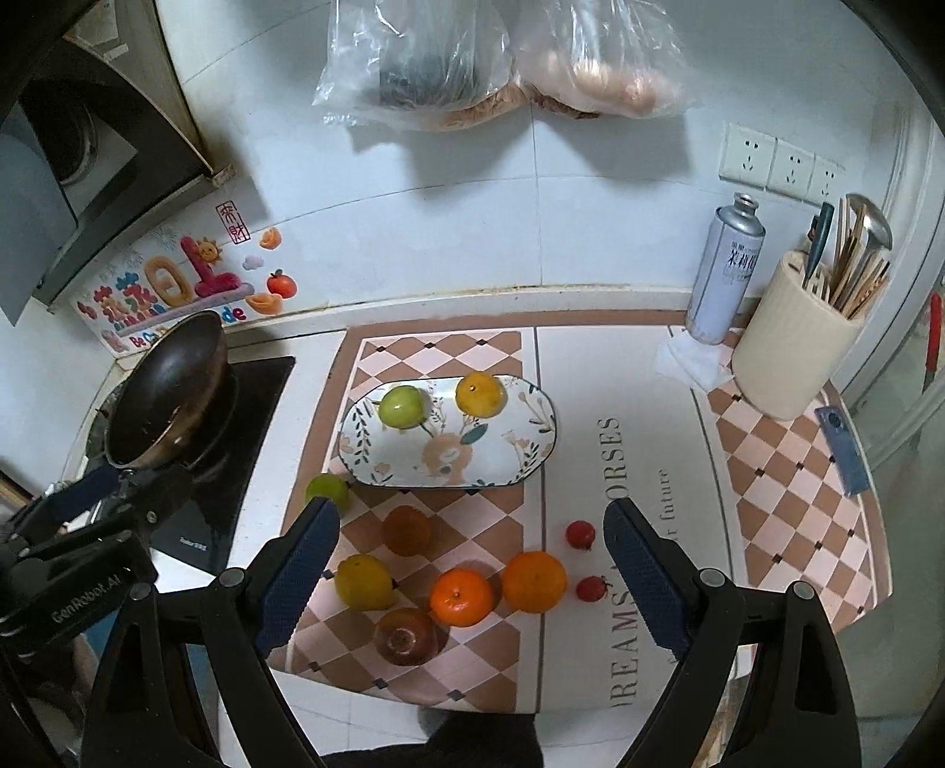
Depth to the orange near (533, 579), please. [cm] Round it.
31 centimeters
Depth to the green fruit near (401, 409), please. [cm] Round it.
45 centimeters
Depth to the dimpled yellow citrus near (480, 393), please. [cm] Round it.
43 centimeters
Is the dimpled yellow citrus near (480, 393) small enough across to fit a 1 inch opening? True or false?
false
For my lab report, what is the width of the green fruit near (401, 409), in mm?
58 millimeters
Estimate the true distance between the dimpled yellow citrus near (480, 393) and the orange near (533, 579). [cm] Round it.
22 centimeters
